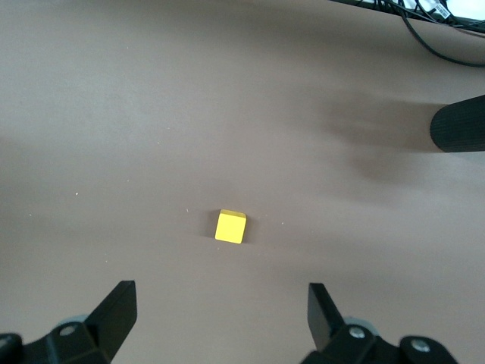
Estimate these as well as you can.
fingertip advance needed to reach the block at (x=230, y=227) (m): 0.370
